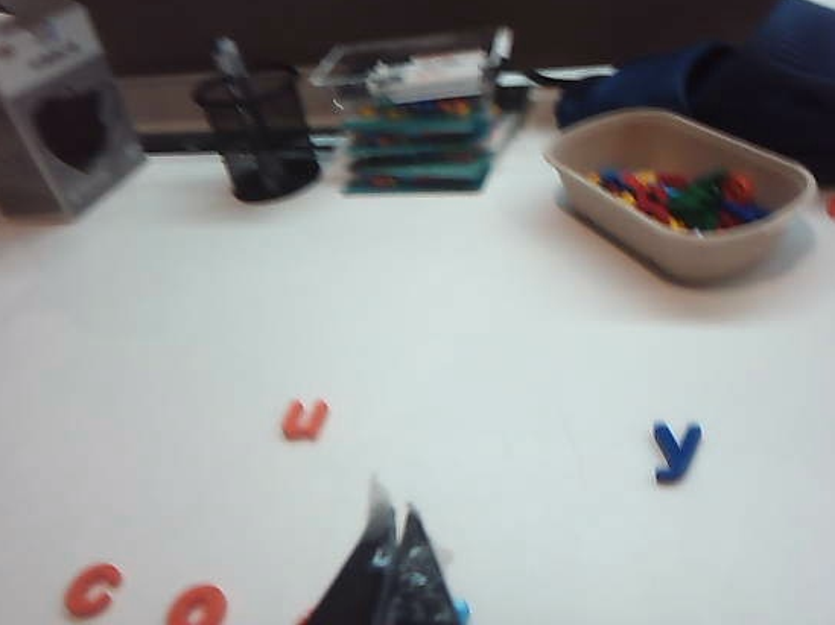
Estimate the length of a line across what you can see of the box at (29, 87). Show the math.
Actual span ≈ 17.6 cm
Edge pixels: (2, 19), (78, 212)
Span in the image = √((78 − 2)² + (212 − 19)²) = 207 px
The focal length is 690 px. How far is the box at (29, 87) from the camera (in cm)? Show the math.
Distance from the camera = focal length × actual span ÷ span in the image = 690 × 17.6 ÷ 207 = 58.7 cm
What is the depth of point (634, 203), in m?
0.492
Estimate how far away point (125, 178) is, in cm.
71.6
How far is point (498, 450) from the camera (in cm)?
35.4
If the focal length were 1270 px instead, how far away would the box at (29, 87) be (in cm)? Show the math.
Distance from the camera = focal length × actual span ÷ span in the image = 1270 × 17.6 ÷ 207 = 108.0 cm
